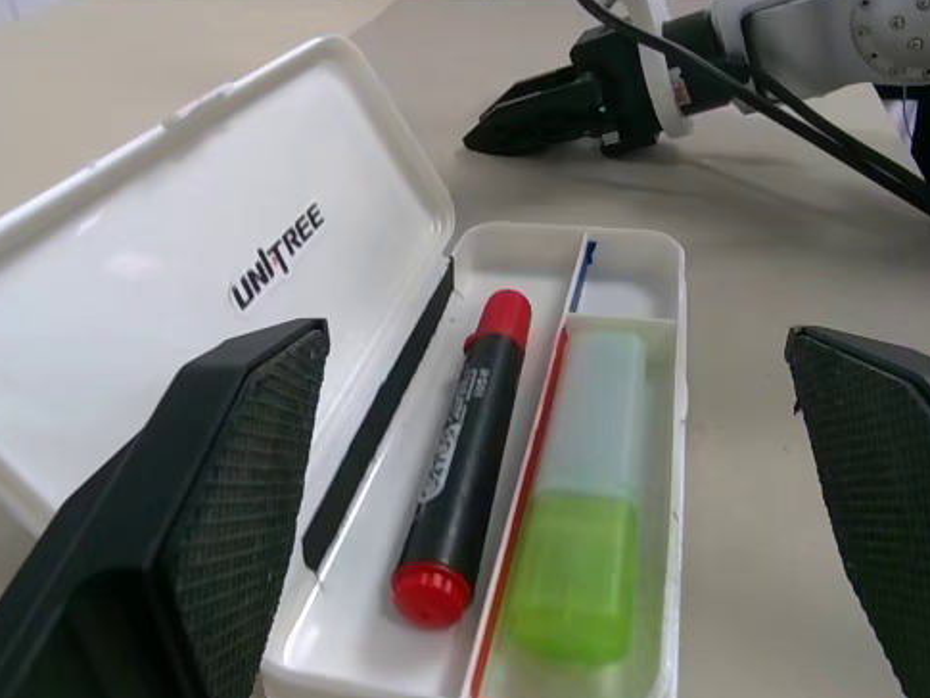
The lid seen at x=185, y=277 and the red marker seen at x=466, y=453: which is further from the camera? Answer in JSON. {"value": "red marker"}
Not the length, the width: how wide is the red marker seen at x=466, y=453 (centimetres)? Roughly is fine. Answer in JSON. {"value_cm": 2}
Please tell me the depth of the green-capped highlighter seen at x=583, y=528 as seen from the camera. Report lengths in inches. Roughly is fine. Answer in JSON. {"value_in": 7}
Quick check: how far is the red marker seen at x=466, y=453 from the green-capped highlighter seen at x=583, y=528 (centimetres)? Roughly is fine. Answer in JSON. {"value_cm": 4}
